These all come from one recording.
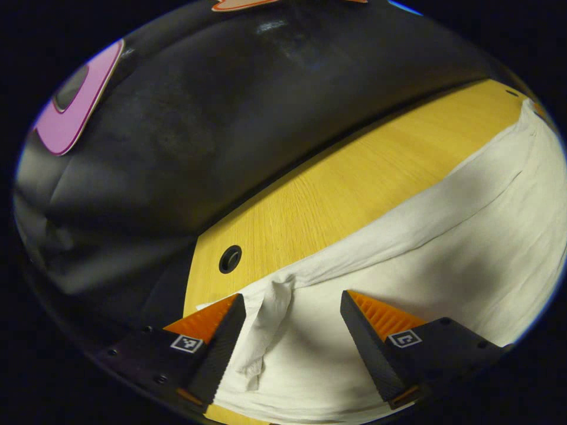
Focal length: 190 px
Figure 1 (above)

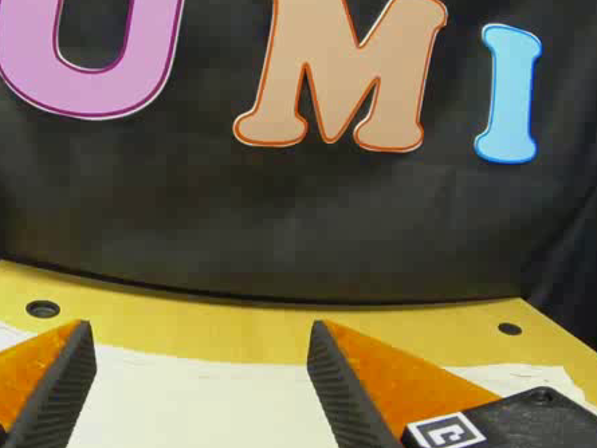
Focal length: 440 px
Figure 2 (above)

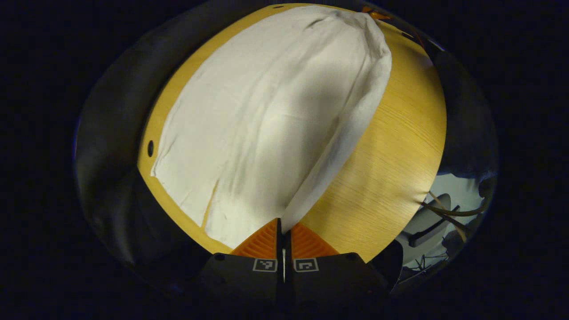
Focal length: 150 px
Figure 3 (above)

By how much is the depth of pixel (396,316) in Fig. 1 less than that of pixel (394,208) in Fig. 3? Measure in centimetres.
6.5 cm

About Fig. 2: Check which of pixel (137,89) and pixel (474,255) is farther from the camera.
pixel (474,255)

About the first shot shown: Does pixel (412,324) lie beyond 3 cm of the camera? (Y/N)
Y

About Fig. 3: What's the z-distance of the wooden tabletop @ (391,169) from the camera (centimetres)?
approx. 14.9 cm

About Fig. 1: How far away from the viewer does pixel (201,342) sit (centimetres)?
approx. 6.6 cm

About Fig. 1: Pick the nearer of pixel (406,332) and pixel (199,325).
pixel (406,332)

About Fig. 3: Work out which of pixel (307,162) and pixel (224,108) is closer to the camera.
pixel (307,162)

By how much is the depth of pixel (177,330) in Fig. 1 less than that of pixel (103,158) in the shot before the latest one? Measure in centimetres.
49.5 cm

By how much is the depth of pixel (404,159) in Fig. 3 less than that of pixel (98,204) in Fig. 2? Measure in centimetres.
45.8 cm

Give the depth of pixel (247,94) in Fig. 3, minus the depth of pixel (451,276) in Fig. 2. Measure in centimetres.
-60.4 cm

